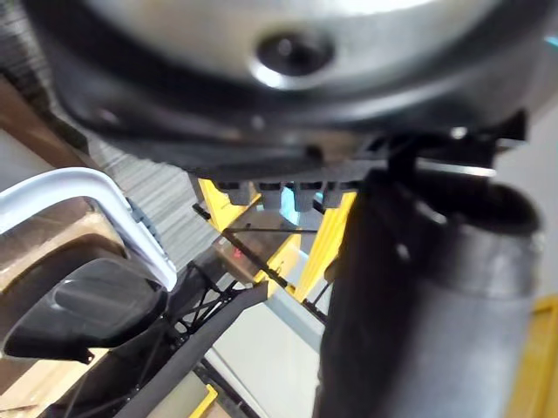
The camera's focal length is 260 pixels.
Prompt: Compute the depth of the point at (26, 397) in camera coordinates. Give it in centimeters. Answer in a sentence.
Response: Measured from the camera, the point at (26, 397) is 41.3 centimeters away.

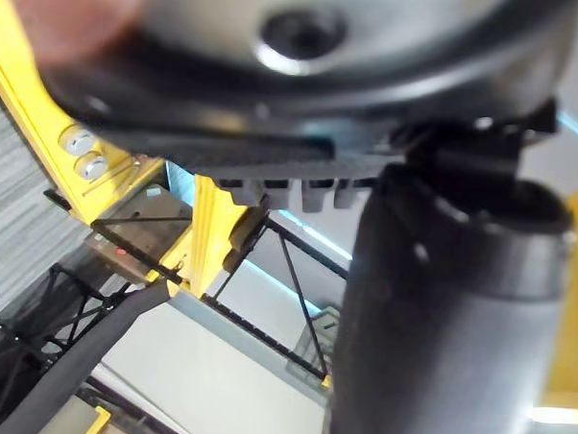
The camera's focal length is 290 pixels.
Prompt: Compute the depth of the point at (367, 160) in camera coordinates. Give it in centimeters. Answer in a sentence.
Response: Measured from the camera, the point at (367, 160) is 6.3 centimeters away.

